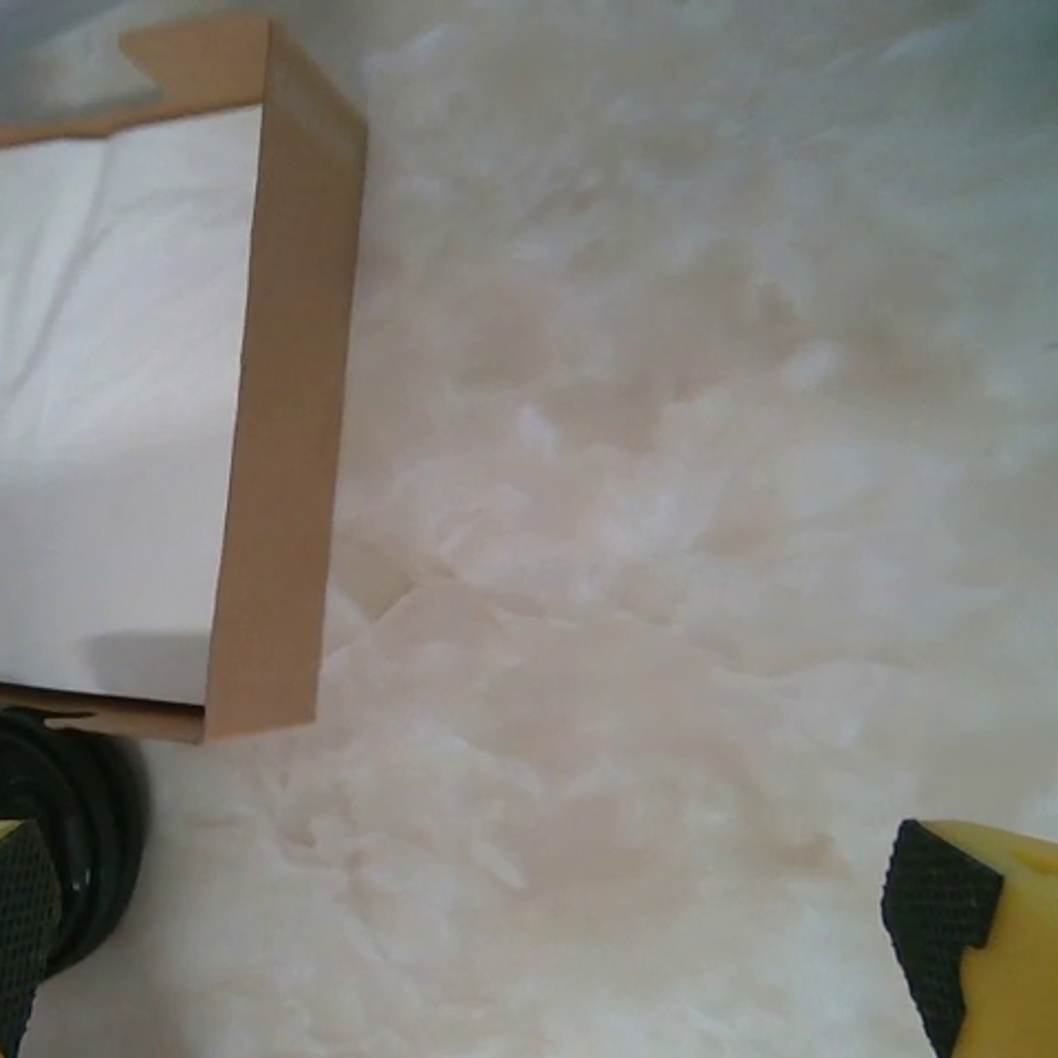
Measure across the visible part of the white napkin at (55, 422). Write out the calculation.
Real size ≈ 19.9 cm
Endpoints: (26, 685), (87, 142)
Size in pixels = sqrt((87 - 26)^2 + (685 - 142)^2) = 546 px
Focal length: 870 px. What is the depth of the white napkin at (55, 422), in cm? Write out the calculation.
Depth = focal length * real size / size in pixels = 870 * 19.9 / 546 = 31.7 cm
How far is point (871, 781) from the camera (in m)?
0.222
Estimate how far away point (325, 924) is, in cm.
27.3
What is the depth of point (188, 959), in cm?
28.9
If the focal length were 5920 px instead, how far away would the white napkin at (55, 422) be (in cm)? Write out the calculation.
Depth = focal length * real size / size in pixels = 5920 * 19.9 / 546 = 215.8 cm
